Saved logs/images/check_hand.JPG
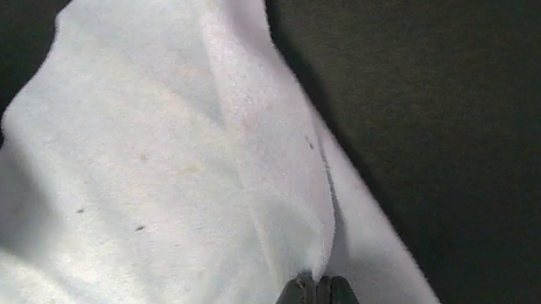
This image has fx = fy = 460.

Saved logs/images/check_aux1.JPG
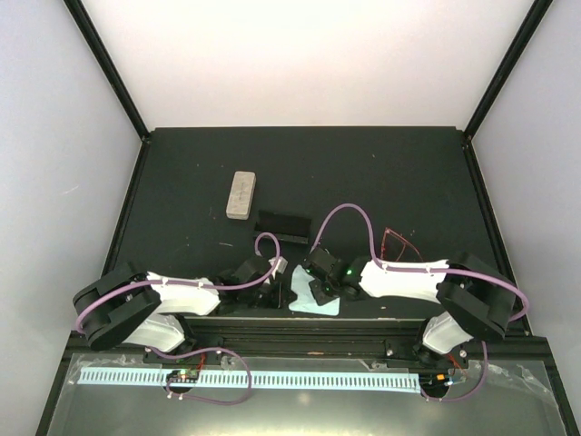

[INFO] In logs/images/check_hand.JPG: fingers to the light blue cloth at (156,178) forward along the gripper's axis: 1.5 cm
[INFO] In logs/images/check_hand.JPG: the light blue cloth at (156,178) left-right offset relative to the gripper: left 3.5 cm
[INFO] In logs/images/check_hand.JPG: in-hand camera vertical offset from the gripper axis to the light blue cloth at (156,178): up 2.1 cm
